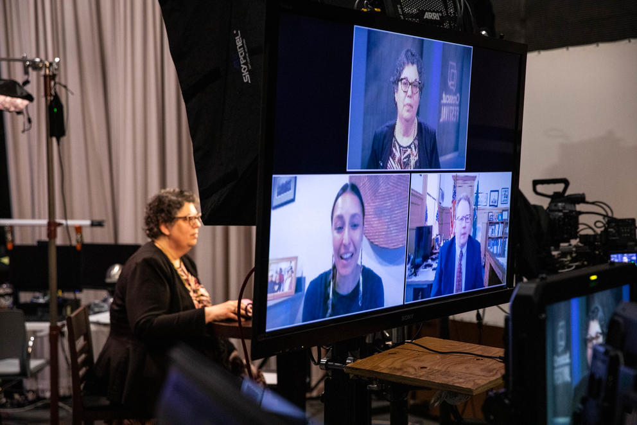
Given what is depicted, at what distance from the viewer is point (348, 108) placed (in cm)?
144

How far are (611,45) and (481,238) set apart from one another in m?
2.27

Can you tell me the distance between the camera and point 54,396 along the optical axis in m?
3.20

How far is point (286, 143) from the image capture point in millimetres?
1330

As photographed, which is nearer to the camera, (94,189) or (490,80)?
(490,80)

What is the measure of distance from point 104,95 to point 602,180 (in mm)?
3495

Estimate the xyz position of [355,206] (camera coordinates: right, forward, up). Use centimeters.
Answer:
(9, 146, 2)

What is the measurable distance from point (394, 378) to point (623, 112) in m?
2.67

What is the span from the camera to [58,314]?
4.03 m

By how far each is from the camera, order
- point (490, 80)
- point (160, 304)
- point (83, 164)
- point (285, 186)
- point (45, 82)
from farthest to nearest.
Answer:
point (83, 164), point (45, 82), point (160, 304), point (490, 80), point (285, 186)

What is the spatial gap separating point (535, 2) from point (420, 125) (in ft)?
8.68

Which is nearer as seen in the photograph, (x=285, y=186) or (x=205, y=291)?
(x=285, y=186)

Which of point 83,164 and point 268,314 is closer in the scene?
point 268,314

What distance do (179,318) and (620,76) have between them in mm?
2698

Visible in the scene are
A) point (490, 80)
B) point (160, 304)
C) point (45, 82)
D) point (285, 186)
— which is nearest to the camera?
point (285, 186)

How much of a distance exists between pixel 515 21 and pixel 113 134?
2.95 m

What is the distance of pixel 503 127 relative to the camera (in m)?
1.91

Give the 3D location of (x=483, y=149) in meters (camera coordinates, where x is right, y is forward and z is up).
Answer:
(0.48, 1.83, 0.18)

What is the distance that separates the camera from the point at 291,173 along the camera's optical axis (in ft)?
4.41

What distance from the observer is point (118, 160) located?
4664 mm

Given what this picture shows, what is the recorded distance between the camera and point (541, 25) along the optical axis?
3.78 m

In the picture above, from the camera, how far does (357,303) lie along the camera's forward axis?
152cm

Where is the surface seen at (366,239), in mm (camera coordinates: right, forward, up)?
(116, 1492, -65)
